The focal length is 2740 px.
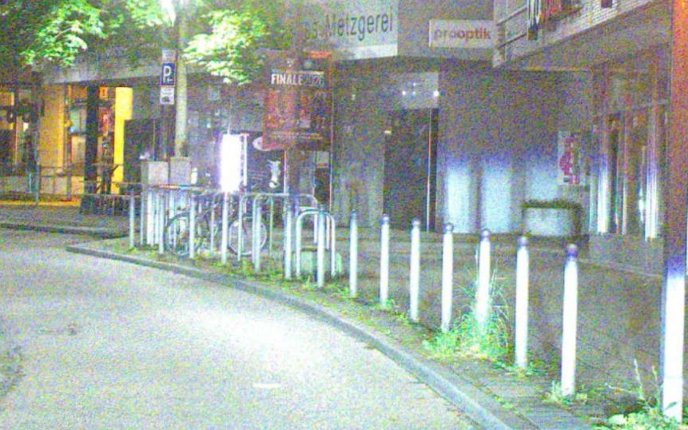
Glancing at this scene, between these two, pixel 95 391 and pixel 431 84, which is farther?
pixel 431 84

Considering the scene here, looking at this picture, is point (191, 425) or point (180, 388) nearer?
point (191, 425)

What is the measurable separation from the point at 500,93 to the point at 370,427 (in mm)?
36094

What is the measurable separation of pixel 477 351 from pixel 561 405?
411 centimetres

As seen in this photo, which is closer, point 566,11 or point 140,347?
point 140,347

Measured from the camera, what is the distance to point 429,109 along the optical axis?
2044 inches

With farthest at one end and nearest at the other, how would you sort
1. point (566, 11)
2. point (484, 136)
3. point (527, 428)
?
point (484, 136)
point (566, 11)
point (527, 428)

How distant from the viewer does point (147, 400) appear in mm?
17521

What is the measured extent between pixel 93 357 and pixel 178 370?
1.84 m

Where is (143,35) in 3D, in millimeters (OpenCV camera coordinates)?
(-3931, -3499, 53633)

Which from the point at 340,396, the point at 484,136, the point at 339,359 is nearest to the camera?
the point at 340,396

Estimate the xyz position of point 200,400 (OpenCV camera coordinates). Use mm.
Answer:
(-913, 1176, 17483)

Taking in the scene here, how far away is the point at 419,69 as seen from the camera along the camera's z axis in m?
53.0

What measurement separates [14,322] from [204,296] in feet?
15.6

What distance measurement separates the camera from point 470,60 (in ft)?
168

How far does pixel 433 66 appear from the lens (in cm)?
5233

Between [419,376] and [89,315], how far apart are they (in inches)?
315

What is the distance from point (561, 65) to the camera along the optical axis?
42477 millimetres

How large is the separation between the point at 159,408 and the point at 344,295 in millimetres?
11411

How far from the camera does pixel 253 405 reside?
17.0 m

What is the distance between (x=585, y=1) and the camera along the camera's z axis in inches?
1313

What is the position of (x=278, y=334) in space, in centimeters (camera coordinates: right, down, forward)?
(-58, 105, 2422)

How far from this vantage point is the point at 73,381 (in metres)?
18.9
